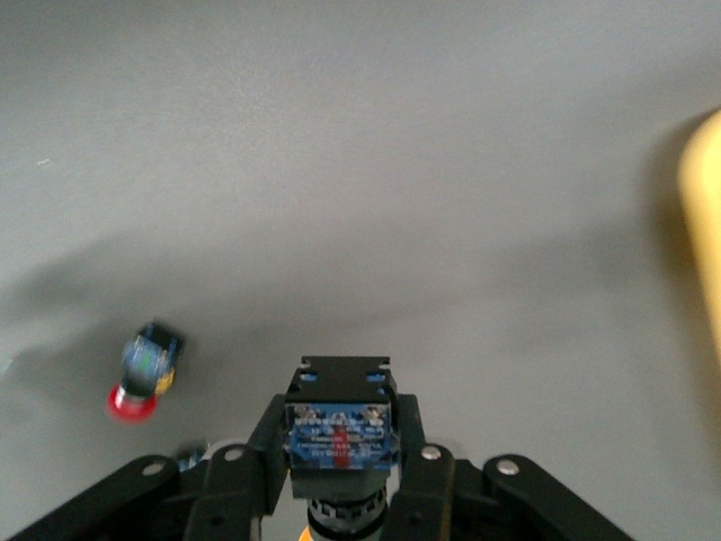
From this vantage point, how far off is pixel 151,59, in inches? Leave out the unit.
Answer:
11.2
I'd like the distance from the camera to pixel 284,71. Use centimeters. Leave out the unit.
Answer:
27.7
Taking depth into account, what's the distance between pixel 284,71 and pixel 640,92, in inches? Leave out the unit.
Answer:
8.5
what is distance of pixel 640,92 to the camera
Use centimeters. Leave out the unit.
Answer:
25.6
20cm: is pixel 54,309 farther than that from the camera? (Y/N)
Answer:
Y.
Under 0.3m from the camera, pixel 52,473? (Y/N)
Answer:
N.
